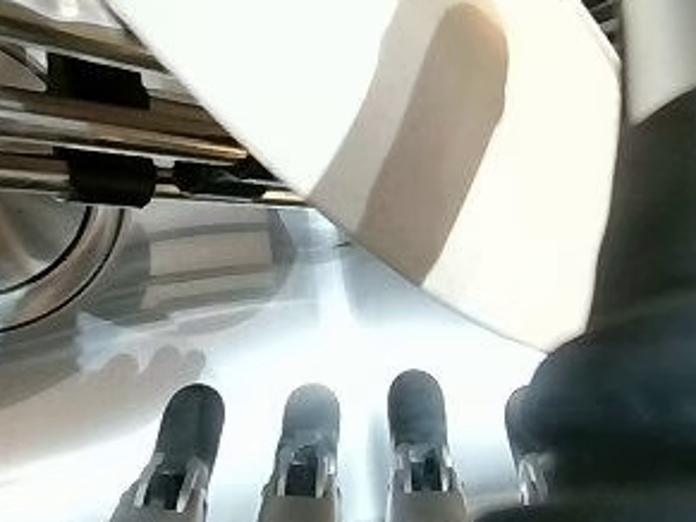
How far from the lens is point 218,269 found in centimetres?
35.2

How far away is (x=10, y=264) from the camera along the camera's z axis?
0.29 meters

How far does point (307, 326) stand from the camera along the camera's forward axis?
38.2 centimetres

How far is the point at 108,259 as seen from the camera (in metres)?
0.31

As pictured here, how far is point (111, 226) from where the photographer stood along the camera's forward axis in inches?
12.37

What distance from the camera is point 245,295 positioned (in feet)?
1.18
